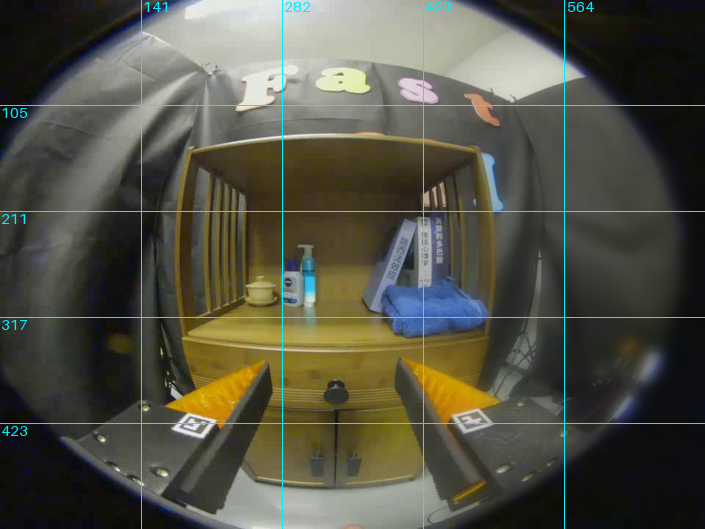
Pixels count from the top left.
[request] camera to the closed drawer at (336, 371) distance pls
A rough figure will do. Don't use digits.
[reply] Three hundred thirty-four millimetres
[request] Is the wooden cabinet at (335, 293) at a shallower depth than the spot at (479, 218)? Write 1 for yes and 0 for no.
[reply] 0
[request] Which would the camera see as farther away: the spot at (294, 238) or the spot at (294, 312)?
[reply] The spot at (294, 238)
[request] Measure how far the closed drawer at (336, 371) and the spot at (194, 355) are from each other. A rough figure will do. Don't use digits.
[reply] Two hundred forty-two millimetres
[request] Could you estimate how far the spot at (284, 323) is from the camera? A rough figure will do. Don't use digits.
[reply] Four hundred forty-one millimetres
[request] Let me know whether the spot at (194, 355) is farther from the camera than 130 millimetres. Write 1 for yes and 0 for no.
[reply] 1
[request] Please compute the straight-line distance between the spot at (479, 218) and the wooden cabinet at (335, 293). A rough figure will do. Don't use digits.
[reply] Four hundred sixty-four millimetres
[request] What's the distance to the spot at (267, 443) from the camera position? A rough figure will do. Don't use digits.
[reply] Three hundred thirty millimetres
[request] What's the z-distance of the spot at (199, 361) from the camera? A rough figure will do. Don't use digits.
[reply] Three hundred fourteen millimetres
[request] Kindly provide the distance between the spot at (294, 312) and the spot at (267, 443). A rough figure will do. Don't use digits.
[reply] Three hundred fifty-five millimetres
